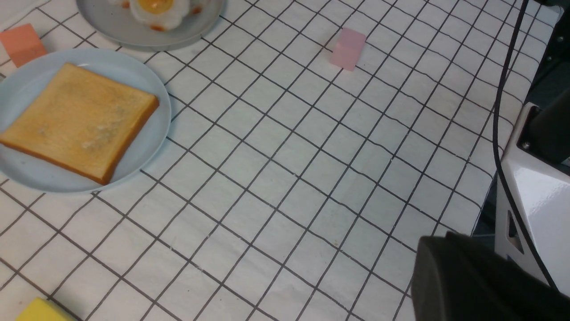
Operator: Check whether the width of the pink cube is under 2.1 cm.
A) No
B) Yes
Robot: A)
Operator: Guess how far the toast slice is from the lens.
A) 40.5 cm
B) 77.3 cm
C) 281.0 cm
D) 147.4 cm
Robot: A)
